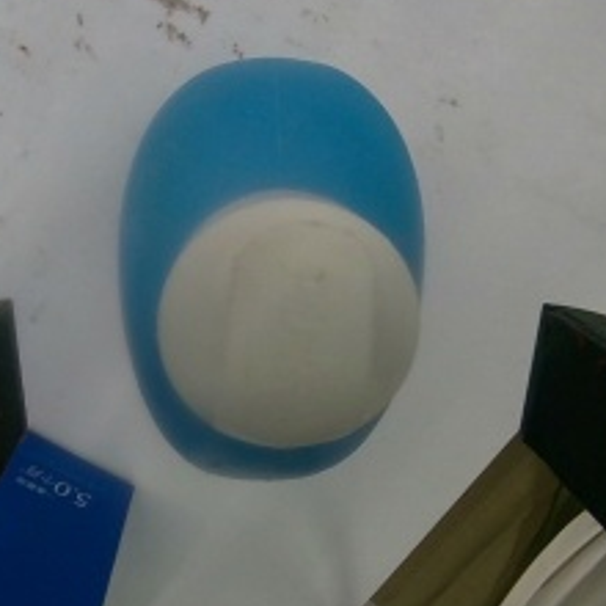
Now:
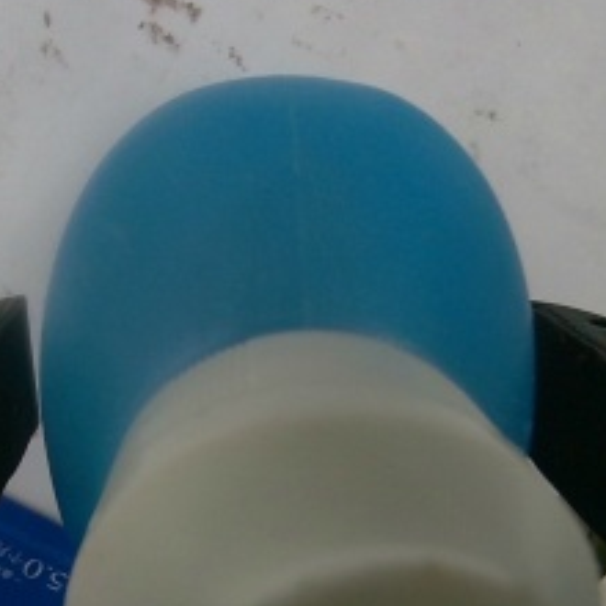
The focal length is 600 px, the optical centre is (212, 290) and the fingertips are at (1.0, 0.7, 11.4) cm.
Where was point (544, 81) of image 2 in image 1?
[497, 73]
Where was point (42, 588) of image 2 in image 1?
[71, 504]
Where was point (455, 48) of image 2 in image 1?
[422, 45]
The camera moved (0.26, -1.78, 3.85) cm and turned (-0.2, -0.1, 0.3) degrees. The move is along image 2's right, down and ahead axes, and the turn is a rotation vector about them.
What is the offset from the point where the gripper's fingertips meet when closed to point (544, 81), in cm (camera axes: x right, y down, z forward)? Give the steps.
Match in image 1: (497, 73)
Lens distortion: small
Corrected for the turn = (497, 73) rotated by (0.2, 0.1, -0.3) degrees = (498, 69)
Shift in x = 498 - 544 = -46 px
Pixels from centre = 498 - 212 = 286 px
Depth = (focal length * move right - pixels from centre * move ahead) / shift = (600 * 0.26 - 286 * 3.85) / (-46) = (156 - 1101.1) / (-46) = -945.1 / (-46) = 20.5 cm
Right of the camera = (x - centre x) * depth / focal length = (544 - 212) * 20.5 / 600 = 11.3 cm
Down from the camera = (y - centre y) * depth / focal length = (81 - 290) * 20.5 / 600 = -7.1 cm
From the fingertips = (right, down, depth) - fingertips = (11.3, -7.1, 20.5) - (1.0, 0.7, 11.4) = (10.3, -7.8, 9.1) cm
Would the fingertips close on that exact spot? no
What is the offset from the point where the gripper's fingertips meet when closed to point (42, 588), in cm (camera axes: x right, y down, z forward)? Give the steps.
Match in image 1: (71, 504)
Lens distortion: small
Corrected for the turn = (71, 504) rotated by (0.2, 0.1, -0.3) degrees = (73, 502)
Shift in y = 502 - 588 = -86 px
Pixels from centre = 502 - 290 = 212 px
Depth = (focal length * move down - pixels from centre * move ahead) / shift = (600 * (-1.78) - 212 * 3.85) / (-86) = (-1068 - 816.2) / (-86) = -1884.2 / (-86) = 21.9 cm
Right of the camera = (x - centre x) * depth / focal length = (42 - 212) * 21.9 / 600 = -6.2 cm
Down from the camera = (y - centre y) * depth / focal length = (588 - 290) * 21.9 / 600 = 10.9 cm
From the fingertips = (right, down, depth) - fingertips = (-6.2, 10.9, 21.9) - (1.0, 0.7, 11.4) = (-7.2, 10.2, 10.5) cm
Would the fingertips close on that exact spot? no
